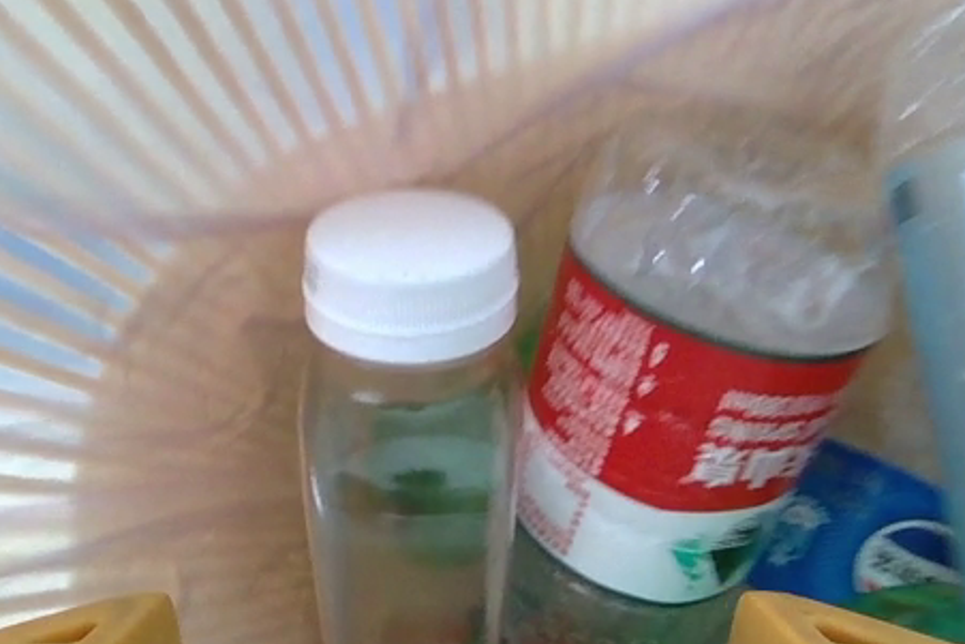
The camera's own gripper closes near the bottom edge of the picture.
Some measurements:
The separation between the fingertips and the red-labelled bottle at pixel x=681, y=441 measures 7 cm.
